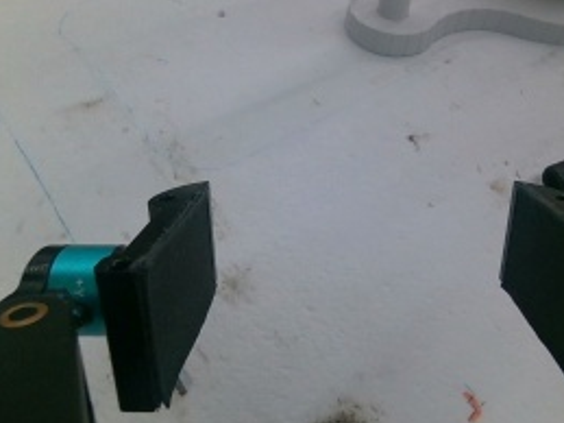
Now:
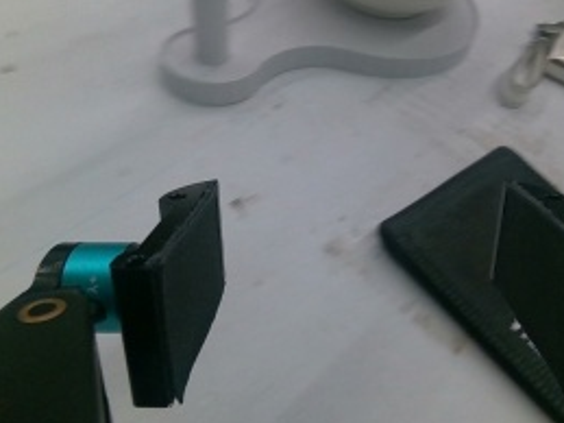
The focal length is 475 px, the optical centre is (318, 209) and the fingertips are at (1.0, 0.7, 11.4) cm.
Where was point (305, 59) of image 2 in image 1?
[476, 22]
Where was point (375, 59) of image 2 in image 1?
[544, 25]
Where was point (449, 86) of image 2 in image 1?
out of view
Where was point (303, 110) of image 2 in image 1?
[472, 66]
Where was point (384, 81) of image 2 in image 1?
[550, 47]
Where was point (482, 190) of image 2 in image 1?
out of view
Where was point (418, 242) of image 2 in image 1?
out of view
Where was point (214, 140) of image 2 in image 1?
[391, 85]
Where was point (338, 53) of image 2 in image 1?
[509, 17]
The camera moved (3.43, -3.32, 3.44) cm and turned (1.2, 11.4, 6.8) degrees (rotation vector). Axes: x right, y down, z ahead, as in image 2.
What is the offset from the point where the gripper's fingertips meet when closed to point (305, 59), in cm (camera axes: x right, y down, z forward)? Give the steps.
Match in image 1: (476, 22)
Lens distortion: small
With the camera's turn undone = (476, 22) rotated by (-1.2, -11.4, -6.8) degrees = (355, 29)
Parallax in x = 355 − 305 = 50 px
Pixels from centre = 355 − 318 = 37 px
Depth = (focal length × move right − pixels from centre × move ahead) / parallax = (475 × 3.43 − 37 × 3.44) / 50 = (1629.25 − 127.28) / 50 = 1501.97 / 50 = 30.0 cm
Right of the camera = (x − centre x) × depth / focal length = (305 − 318) × 30.0 / 475 = -0.8 cm
Down from the camera = (y − centre y) × depth / focal length = (59 − 209) × 30.0 / 475 = -9.5 cm
From the fingertips = (right, down, depth) − fingertips = (-0.8, -9.5, 30.0) − (1.0, 0.7, 11.4) = (-1.8, -10.2, 18.6) cm
Between the fingers? no
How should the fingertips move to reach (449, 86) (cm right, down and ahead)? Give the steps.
Match in image 1: out of view, so can't triangulate
Estimated depth ≈ 32.0 cm
Right of the camera = (x − centre x) × depth / focal length = (449 − 318) × 32.0 / 475 = 8.8 cm
Down from the camera = (y − centre y) × depth / focal length = (86 − 209) × 32.0 / 475 = -8.3 cm
From the fingertips = (right, down, depth) − fingertips = (8.8, -8.3, 32.0) − (1.0, 0.7, 11.4) = (7.8, -9.0, 20.6) cm
Between the fingers? no
